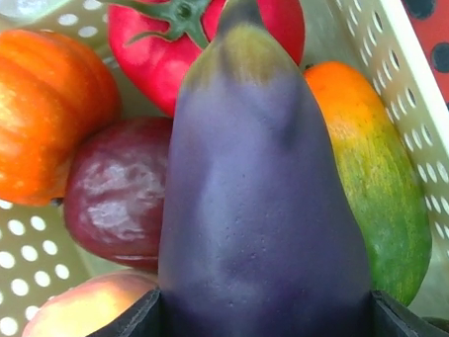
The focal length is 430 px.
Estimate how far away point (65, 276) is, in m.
0.24
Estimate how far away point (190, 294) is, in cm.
11.4
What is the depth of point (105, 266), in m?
0.25
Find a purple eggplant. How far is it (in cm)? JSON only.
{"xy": [263, 269], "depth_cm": 11.0}
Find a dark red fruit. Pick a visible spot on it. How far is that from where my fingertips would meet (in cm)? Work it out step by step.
Where the fingertips would meet: at (270, 309), depth ≈ 14.8 cm
Dark red fruit: at (118, 170), depth ≈ 17.5 cm
Forward = object depth - fingertip depth = 17.5 - 14.8 = 2.7 cm
Right of the fingertips ≈ -6.3 cm
Down from the fingertips ≈ -5.2 cm
Distance = √(forward² + right² + down²) = √(2.7² + (-6.3)² + (-5.2)²) = 8.6 cm
